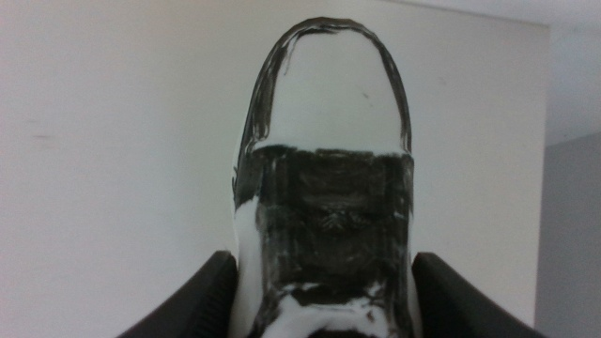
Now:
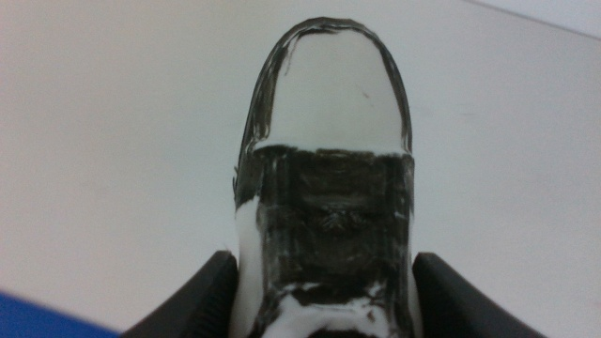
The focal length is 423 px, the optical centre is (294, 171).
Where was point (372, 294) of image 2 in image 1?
on the gripper
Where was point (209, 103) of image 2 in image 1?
out of view
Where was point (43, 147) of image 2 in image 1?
out of view
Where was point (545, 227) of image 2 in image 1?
hidden
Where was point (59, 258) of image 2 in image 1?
out of view
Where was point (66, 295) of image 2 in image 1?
out of view
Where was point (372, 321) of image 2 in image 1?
on the gripper
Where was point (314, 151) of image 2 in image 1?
moved
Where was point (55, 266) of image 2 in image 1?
out of view
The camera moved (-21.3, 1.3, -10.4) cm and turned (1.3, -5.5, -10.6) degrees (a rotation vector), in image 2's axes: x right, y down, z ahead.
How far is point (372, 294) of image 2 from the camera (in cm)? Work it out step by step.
Match in image 1: it moves with the camera, so can't triangulate
Estimated depth ≈ 8.4 cm
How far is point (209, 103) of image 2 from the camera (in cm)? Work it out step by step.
Match in image 1: out of view, so can't triangulate
Estimated depth ≈ 30.5 cm
